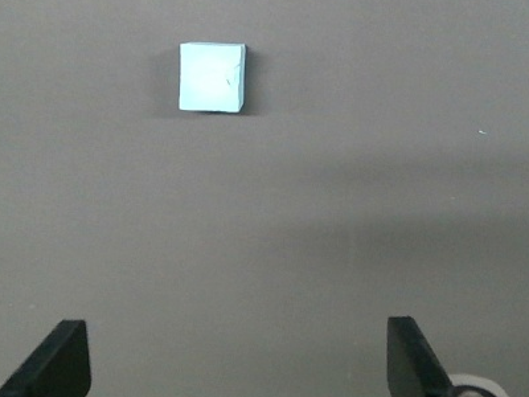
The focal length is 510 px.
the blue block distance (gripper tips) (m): 0.353
